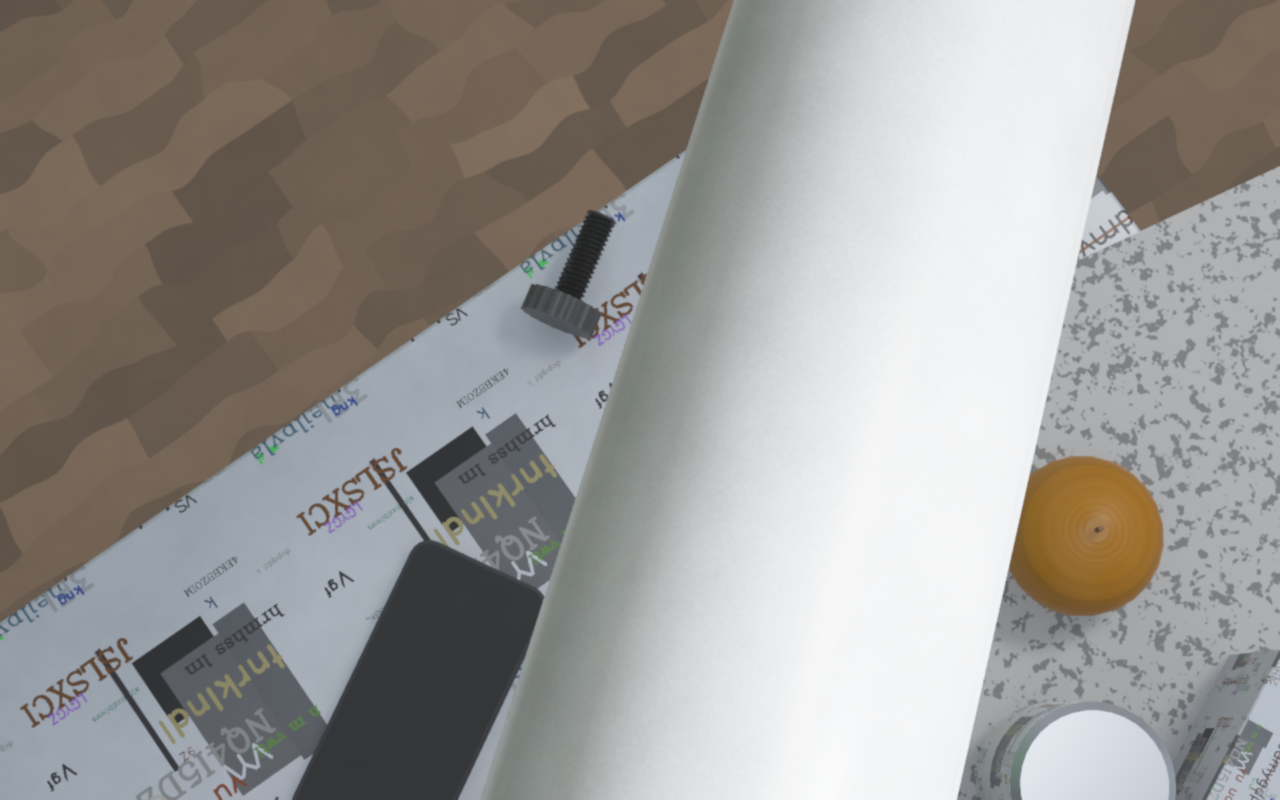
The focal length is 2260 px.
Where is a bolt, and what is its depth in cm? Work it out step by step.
Location: (573, 283)
Opposite edges: (554, 327), (602, 214)
Size in the image = √((602 - 554)² + (327 - 214)²) = 123 px
Actual size ≈ 6.2 cm
Depth = focal length × actual size / size in the image = 2260 × 6.2 / 123 = 113.9 cm
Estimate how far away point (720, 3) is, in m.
1.86
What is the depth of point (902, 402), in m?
0.40
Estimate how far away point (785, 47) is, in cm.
44.1
